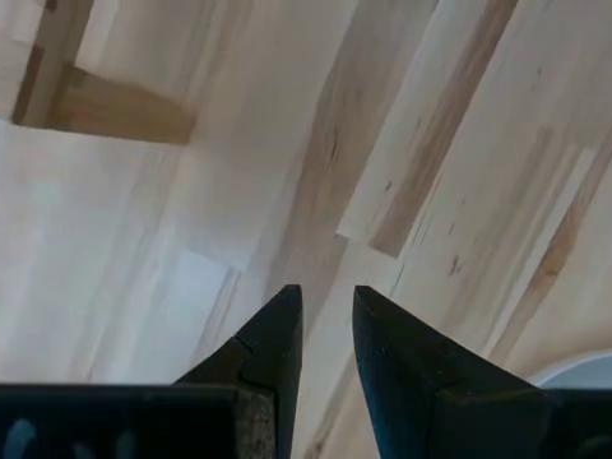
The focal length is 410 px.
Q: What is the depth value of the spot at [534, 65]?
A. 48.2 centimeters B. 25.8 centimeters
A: B. 25.8 centimeters
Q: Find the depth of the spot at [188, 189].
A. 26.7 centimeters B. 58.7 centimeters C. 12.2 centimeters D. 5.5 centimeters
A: A. 26.7 centimeters
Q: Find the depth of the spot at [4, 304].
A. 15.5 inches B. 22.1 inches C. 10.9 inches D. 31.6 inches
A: C. 10.9 inches
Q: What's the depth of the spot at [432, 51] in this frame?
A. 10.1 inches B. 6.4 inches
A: A. 10.1 inches
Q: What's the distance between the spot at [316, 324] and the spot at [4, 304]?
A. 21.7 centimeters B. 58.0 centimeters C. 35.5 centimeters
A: A. 21.7 centimeters
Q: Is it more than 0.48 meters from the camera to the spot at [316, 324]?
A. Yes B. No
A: B. No
